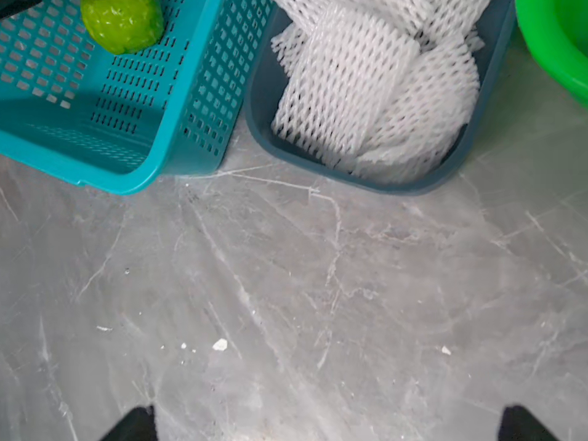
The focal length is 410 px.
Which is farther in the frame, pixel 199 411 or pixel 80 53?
pixel 80 53

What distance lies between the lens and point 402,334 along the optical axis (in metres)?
0.294

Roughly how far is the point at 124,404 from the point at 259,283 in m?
0.163

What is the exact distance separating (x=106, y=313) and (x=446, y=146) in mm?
336

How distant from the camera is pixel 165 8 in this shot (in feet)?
1.440

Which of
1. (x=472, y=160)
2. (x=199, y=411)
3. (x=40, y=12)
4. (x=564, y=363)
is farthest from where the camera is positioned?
(x=40, y=12)

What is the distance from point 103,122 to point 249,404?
0.312 m

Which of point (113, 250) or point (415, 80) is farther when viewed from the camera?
point (113, 250)

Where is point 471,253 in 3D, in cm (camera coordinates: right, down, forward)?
(12.4, 2.1, 28.3)

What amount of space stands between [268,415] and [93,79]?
1.226ft

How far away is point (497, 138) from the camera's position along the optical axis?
0.940ft

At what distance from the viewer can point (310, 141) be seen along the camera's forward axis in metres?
0.302

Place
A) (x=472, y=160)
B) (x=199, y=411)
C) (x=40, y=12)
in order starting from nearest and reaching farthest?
(x=472, y=160)
(x=199, y=411)
(x=40, y=12)

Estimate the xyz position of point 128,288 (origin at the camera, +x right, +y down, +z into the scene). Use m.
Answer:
(-0.153, 0.058, 0.401)

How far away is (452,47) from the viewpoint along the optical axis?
264 mm

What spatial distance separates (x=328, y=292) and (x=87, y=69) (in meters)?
0.355

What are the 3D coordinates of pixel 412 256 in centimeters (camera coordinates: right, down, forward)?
(8.8, 2.3, 29.9)

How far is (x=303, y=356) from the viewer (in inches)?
12.67

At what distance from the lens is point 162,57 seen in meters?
0.431

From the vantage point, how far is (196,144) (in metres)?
0.323

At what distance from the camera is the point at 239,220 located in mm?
363

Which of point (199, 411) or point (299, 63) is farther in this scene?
point (199, 411)

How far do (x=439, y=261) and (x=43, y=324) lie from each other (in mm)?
392
